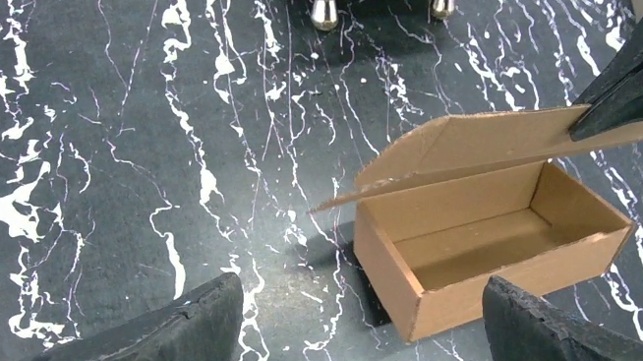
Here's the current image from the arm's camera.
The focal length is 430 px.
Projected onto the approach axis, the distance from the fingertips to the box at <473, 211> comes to 0.161 metres.
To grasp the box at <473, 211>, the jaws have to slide right.
